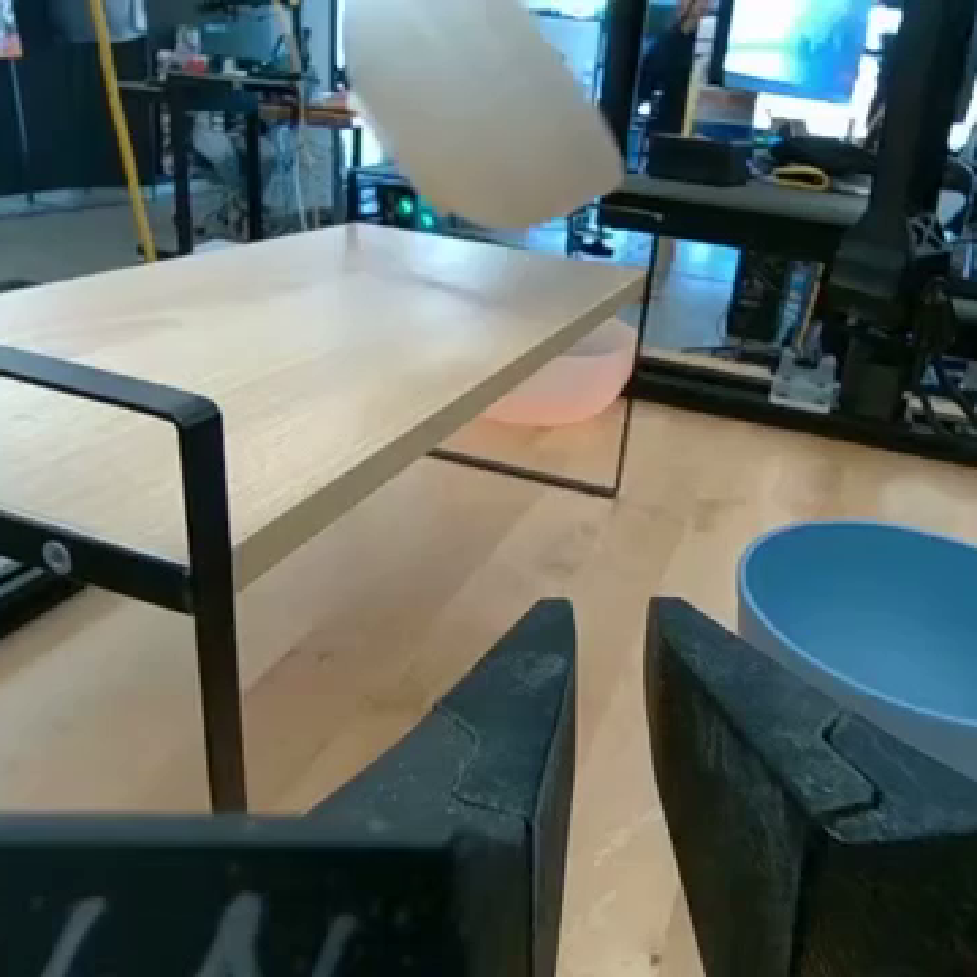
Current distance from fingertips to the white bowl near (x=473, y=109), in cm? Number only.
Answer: 32.3
